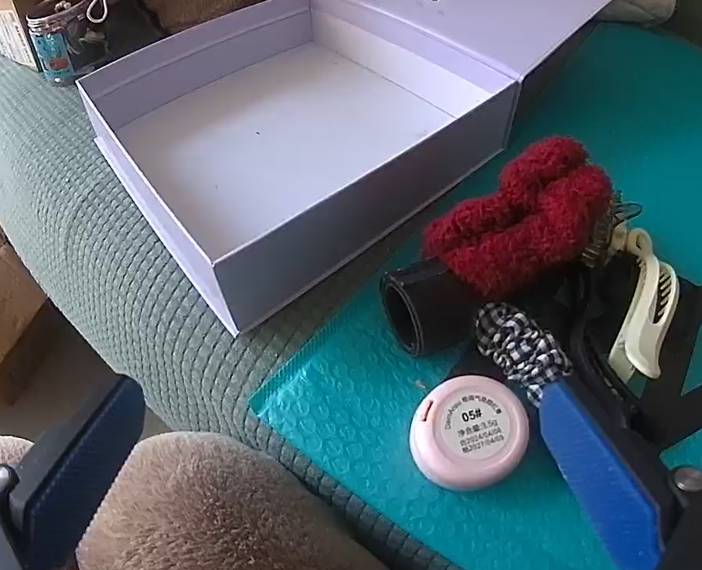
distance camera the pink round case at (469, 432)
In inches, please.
7.3in.

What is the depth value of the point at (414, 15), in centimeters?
31.2cm.

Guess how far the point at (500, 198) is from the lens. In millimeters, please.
210mm.

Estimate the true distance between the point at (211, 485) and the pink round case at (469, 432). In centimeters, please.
10.6cm.

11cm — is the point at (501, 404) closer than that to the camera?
No.

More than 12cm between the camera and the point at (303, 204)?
Yes.

